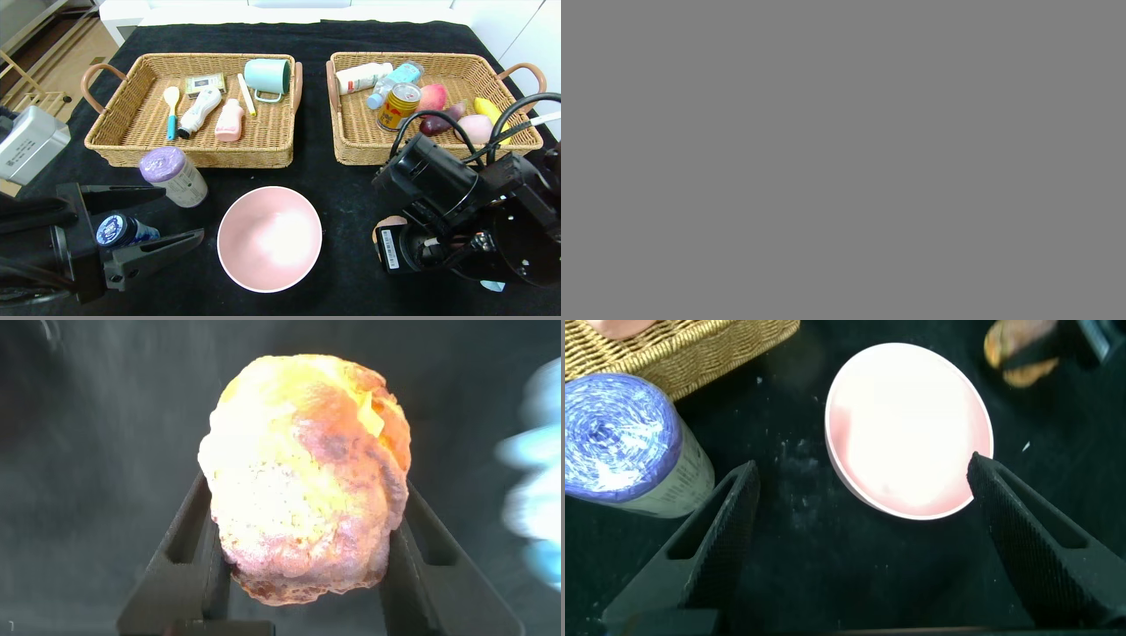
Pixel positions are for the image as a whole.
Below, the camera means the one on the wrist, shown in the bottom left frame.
- i need the depth for the round orange-brown bun at (x=303, y=477)
Measure in centimetres.
- It's 7.6 cm away.
- Would you say point (x=511, y=582) or point (x=269, y=430) is farther from the camera?
- Point (x=511, y=582), it's more distant.
- What is the depth value of point (x=31, y=632), in centimetres?
- I'd estimate 23.1 cm.
- Verify: point (x=323, y=615) has smaller depth from the camera than point (x=472, y=449).
- No
- What's the range from the camera to point (x=260, y=456), in centimetres?
- About 7.7 cm.
- how far apart point (x=260, y=456) and the round orange-brown bun at (x=303, y=477)
Measure in centimetres.
- Just about 1.1 cm.
- If I'm looking through this camera, how far away is point (x=34, y=589), in centimetres?
- Depth: 20.9 cm.
